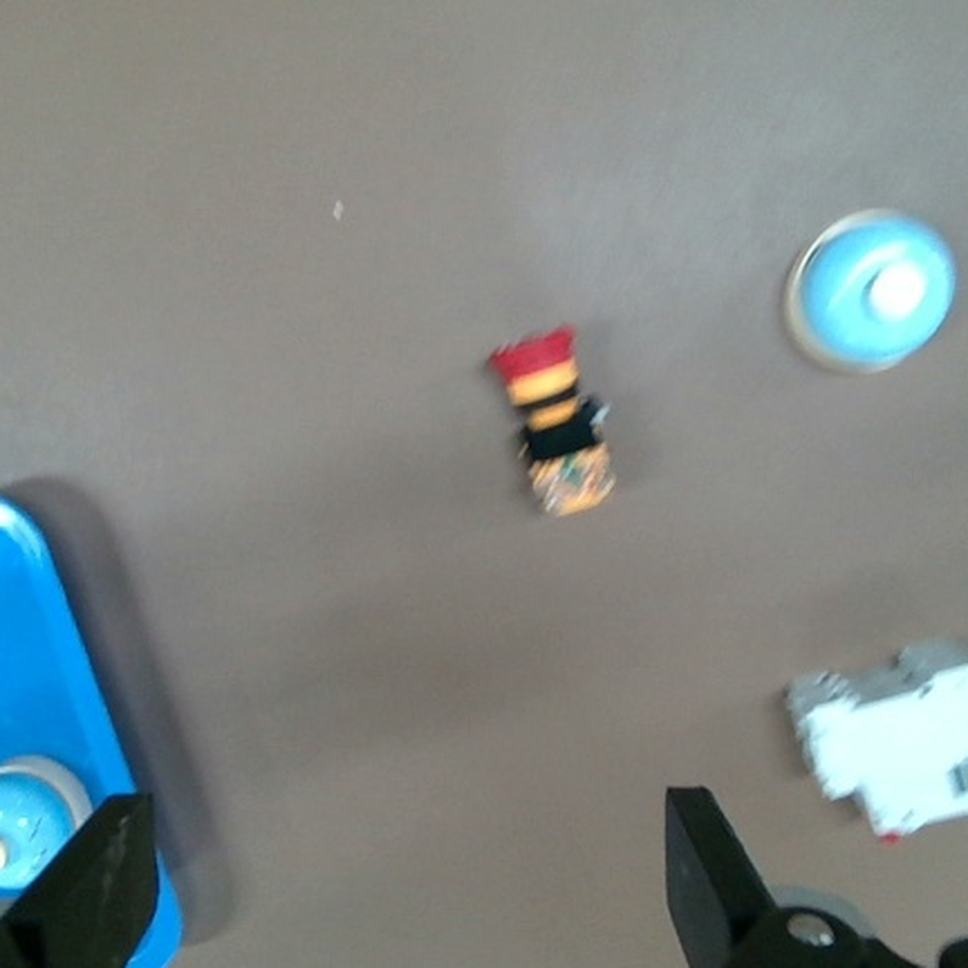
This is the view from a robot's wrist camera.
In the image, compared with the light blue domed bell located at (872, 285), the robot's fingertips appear lower.
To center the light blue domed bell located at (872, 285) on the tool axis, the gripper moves 17.3 cm to the right and 11.9 cm up.
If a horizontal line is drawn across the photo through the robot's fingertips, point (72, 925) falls below it.
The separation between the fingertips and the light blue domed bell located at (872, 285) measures 28.4 cm.
